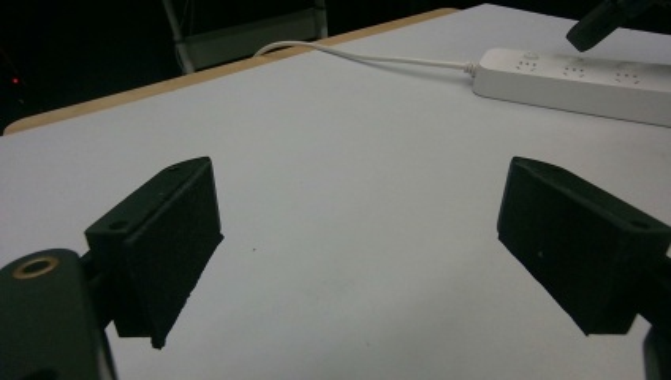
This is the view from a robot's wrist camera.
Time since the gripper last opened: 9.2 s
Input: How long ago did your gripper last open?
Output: My gripper last opened 9.2 seconds ago.
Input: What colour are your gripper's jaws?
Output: Black
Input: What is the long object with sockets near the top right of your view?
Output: A power strip
Input: From this vantage point, how far off is the smooth white desk @ x=341, y=197, in mm? Format: JSON
Output: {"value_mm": 265}
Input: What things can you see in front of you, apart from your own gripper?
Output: A table, a power strip and its cable
